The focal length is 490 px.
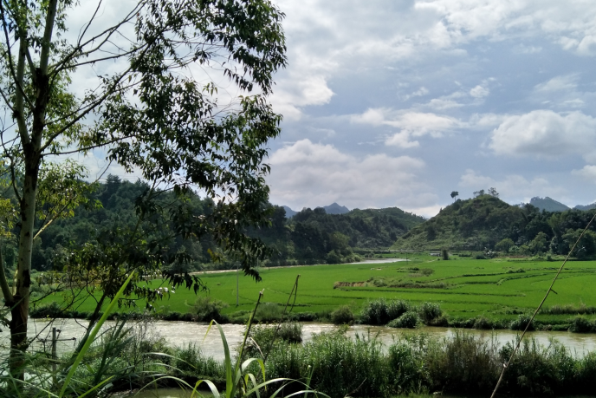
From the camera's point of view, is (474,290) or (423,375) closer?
(423,375)

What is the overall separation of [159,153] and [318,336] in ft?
44.2

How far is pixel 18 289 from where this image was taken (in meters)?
3.94

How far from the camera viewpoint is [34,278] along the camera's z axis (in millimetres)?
5253

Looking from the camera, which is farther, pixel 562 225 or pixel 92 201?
pixel 562 225

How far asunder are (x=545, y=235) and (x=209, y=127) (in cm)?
4661

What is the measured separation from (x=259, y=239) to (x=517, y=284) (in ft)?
113

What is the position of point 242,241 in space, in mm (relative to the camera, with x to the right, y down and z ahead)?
(-556, 427, 4922)

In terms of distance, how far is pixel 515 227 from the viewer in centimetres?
6795

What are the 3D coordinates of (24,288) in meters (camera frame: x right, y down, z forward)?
(-2.14, 0.70, 3.93)

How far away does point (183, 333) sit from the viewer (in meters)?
22.9

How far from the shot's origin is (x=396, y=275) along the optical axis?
1890 inches

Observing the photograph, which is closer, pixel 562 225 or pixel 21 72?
pixel 21 72

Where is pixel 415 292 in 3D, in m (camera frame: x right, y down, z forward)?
(8.51, 6.78, 35.06)

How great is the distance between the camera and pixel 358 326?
25.2 m

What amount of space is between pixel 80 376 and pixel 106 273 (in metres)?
3.10

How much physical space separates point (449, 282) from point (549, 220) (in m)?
11.9

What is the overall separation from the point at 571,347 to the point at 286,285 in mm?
26580

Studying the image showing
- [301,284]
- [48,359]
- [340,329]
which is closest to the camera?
[48,359]

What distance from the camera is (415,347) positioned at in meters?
14.5

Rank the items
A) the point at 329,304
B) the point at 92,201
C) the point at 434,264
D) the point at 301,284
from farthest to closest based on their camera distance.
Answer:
1. the point at 434,264
2. the point at 301,284
3. the point at 329,304
4. the point at 92,201

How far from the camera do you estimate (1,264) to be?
11.8 ft

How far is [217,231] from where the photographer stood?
195 inches
